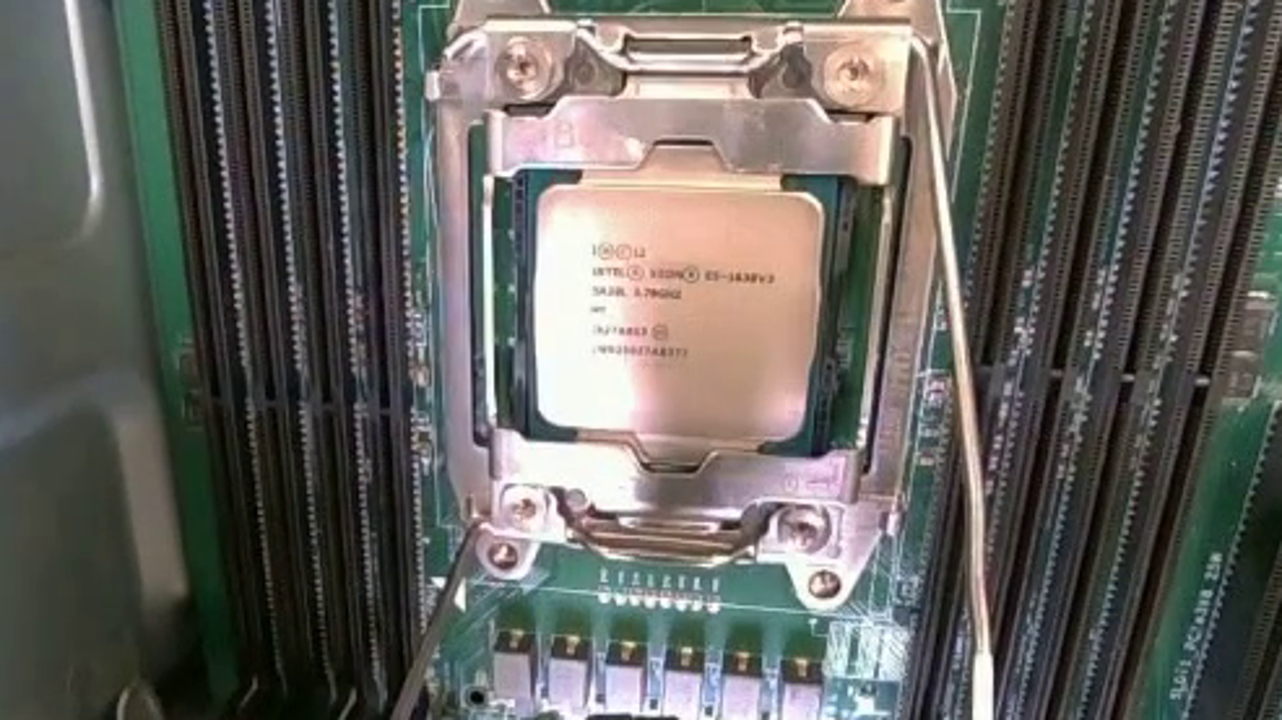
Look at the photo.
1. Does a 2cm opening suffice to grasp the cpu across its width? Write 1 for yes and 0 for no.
0
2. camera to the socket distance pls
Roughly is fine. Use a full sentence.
The socket is at a depth of 17cm.
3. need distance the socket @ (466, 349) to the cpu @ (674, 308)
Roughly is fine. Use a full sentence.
A string stretched from the socket to the cpu would measure 4cm.
